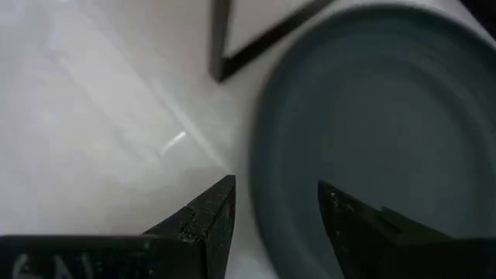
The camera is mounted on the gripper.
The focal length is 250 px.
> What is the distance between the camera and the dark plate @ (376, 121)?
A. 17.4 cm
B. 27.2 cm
A
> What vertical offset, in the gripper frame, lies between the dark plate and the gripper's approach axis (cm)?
up 0.7 cm
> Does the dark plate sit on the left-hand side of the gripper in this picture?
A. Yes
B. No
B
